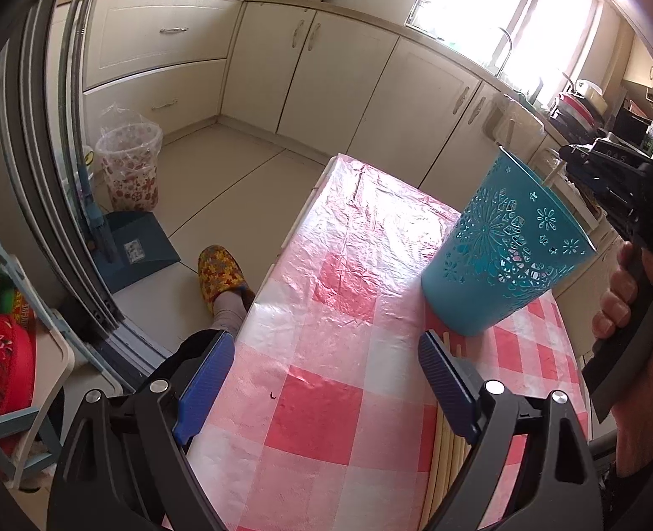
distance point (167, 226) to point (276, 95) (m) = 0.798
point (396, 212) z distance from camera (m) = 0.331
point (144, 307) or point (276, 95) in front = point (144, 307)
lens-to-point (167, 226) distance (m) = 0.714
